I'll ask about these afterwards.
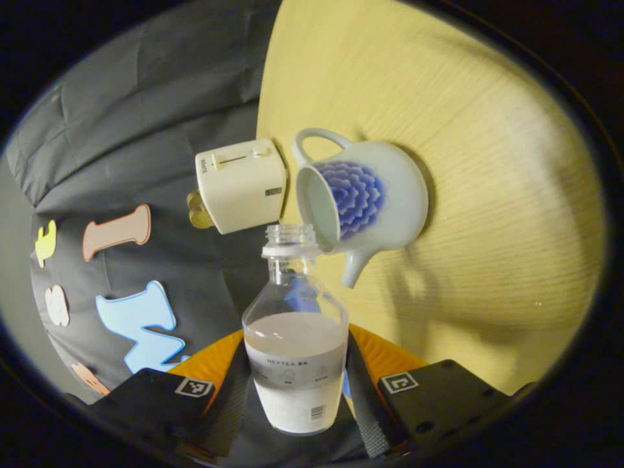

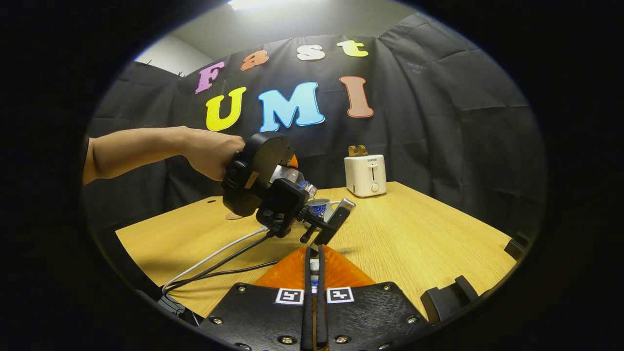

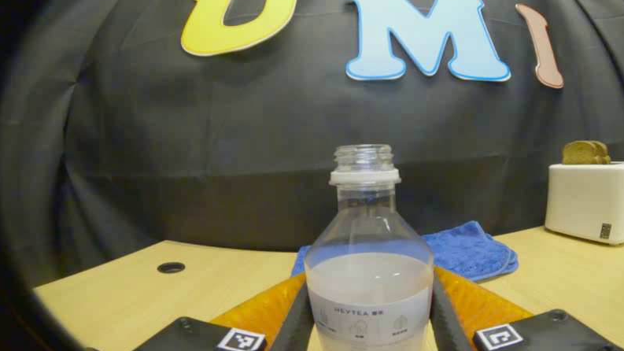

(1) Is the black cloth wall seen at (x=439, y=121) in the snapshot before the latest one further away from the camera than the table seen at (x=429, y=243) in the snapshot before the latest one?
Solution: Yes.
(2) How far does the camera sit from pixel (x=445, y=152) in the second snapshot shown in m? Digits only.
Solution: 0.516
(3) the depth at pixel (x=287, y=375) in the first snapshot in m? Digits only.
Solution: 0.087
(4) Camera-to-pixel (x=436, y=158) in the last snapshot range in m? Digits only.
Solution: 0.435
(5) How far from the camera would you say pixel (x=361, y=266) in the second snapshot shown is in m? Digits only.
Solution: 0.188
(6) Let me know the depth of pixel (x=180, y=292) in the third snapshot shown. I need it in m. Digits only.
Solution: 0.322
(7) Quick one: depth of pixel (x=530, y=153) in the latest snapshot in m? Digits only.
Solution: 0.410
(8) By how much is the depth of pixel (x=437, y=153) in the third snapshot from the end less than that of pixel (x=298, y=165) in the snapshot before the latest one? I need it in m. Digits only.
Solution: 0.678
